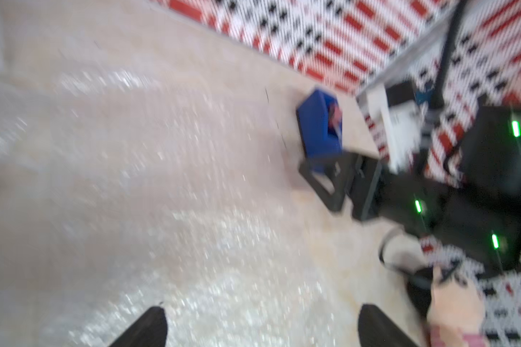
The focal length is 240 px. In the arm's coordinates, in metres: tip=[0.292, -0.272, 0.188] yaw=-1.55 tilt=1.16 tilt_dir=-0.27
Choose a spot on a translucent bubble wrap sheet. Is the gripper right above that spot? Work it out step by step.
Translucent bubble wrap sheet: pixel (143, 212)
Where the gripper would land: (153, 341)
Error right in the image ~ -0.037 m
Error up in the image ~ 0.110 m
Image right, in the arm's axes = (cos(yaw), sin(yaw)) = (cos(-1.55), sin(-1.55)) = (0.021, -1.000)
Image up, in the arm's axes = (-sin(yaw), cos(yaw)) = (1.000, 0.021)
Move = error right * image right + error up * image up = -0.037 * (0.021, -1.000) + 0.110 * (1.000, 0.021) = (0.109, 0.039) m
Target = tip + move = (0.292, -0.272) + (0.109, 0.039) = (0.401, -0.233) m
Length of the move = sqrt(0.109**2 + 0.039**2) = 0.116 m
Lined up (within 0.02 m)? 0.116 >= 0.02, so no
